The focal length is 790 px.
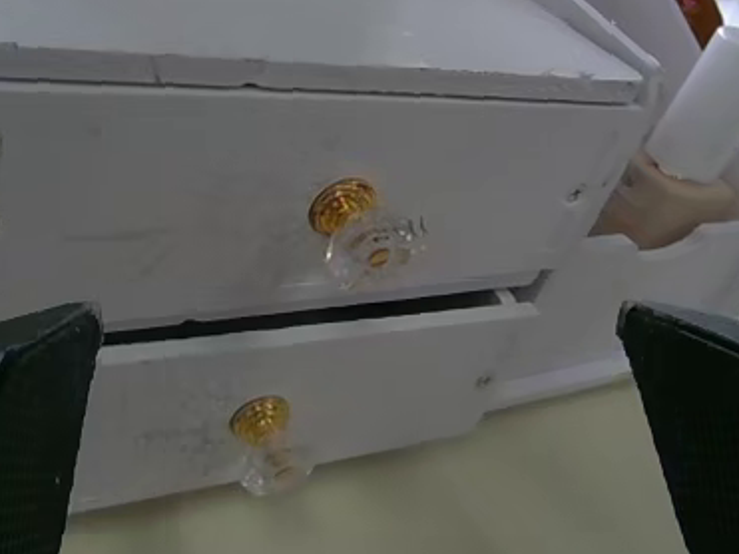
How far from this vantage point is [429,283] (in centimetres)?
17.8

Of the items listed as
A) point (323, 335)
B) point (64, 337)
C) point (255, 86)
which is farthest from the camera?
point (323, 335)

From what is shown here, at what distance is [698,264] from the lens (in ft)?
0.800

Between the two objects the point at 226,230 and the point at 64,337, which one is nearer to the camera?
the point at 64,337

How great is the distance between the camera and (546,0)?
0.201m

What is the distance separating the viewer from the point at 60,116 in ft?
0.370

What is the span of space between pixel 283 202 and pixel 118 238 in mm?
30

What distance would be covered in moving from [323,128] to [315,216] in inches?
0.72

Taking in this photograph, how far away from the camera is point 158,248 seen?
13.6 cm

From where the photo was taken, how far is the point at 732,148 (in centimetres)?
24.7

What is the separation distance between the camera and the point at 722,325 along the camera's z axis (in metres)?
0.090

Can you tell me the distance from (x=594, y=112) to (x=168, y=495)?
0.437ft

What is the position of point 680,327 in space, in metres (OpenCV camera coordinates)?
(0.035, 0.006, 0.093)

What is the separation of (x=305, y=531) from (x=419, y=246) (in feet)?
0.267

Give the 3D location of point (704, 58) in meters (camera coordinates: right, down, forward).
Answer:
(0.100, -0.066, 0.243)

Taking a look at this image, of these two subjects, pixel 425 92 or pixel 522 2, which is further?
pixel 522 2

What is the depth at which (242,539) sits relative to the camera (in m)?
0.191

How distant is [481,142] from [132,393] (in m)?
0.085

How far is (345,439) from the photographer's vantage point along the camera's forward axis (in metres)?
0.197

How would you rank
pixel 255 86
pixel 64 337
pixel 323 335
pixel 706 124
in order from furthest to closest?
pixel 706 124, pixel 323 335, pixel 255 86, pixel 64 337

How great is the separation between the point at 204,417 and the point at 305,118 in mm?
70

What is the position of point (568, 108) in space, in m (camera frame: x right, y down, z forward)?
(0.041, -0.035, 0.165)

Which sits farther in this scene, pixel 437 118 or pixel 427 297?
pixel 427 297
